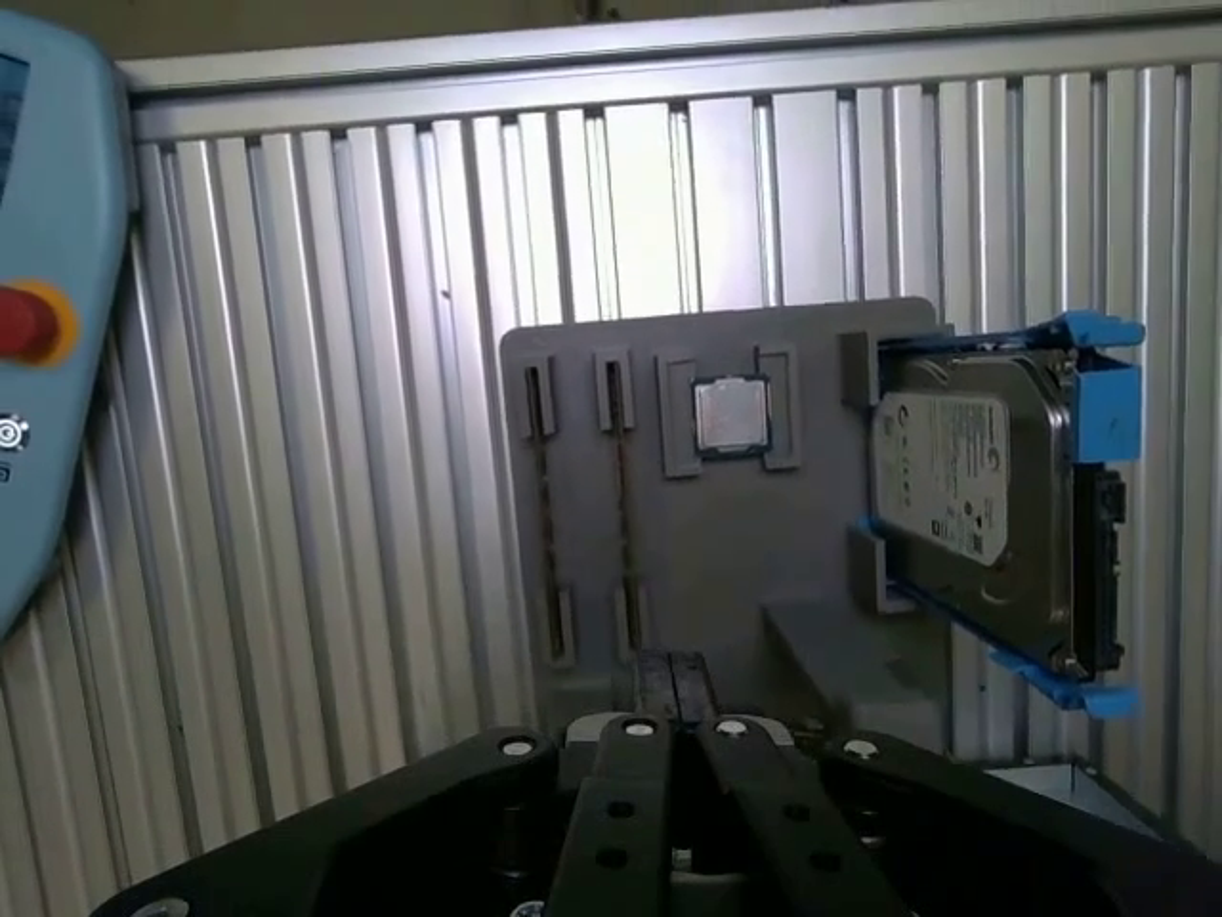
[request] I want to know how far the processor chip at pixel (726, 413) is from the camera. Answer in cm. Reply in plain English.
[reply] The z-distance from the camera to the processor chip at pixel (726, 413) is 34.7 cm.
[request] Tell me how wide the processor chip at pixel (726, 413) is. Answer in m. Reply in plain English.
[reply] The real-world width of the processor chip at pixel (726, 413) is close to 0.034 m.
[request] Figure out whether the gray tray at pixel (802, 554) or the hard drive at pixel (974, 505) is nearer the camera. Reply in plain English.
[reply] In the depth comparison of the hard drive at pixel (974, 505) and the gray tray at pixel (802, 554), the closer one is the hard drive.
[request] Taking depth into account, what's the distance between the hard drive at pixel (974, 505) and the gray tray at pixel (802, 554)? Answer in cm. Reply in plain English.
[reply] The estimated distance from the gray tray at pixel (802, 554) to the hard drive at pixel (974, 505) is 11.2 cm.
